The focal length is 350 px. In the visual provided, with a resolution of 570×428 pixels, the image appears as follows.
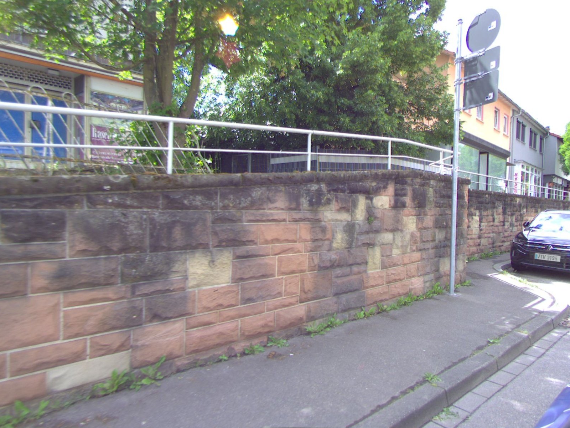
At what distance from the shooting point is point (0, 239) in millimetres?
2125

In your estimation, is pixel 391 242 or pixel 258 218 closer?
pixel 258 218

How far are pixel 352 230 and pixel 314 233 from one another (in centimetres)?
59

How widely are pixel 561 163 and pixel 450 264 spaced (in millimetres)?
32363

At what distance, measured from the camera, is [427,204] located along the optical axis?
527 cm

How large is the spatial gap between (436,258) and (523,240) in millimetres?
4625

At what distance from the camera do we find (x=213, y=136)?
43.0 ft

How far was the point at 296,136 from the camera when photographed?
39.9 feet

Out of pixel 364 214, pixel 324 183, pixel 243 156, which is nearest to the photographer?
pixel 324 183

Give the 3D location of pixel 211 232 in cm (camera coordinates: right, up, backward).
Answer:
(-61, -14, -298)

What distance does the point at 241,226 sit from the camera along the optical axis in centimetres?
315

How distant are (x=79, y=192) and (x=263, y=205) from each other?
1.49 metres

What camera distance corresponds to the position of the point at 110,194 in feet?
8.19

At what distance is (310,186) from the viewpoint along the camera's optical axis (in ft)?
12.1

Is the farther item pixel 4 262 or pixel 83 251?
pixel 83 251

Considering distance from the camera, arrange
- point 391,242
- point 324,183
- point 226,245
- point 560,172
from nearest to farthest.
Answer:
point 226,245 → point 324,183 → point 391,242 → point 560,172

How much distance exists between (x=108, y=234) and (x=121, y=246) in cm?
14

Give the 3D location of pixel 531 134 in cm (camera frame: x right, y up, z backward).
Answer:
(1851, 568, -2595)

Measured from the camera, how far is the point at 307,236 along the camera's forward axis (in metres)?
3.70

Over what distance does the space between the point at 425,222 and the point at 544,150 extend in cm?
3174

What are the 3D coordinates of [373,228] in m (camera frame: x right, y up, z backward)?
(1.12, -0.18, -4.42)

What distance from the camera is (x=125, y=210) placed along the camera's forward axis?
257cm

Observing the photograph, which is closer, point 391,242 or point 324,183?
point 324,183
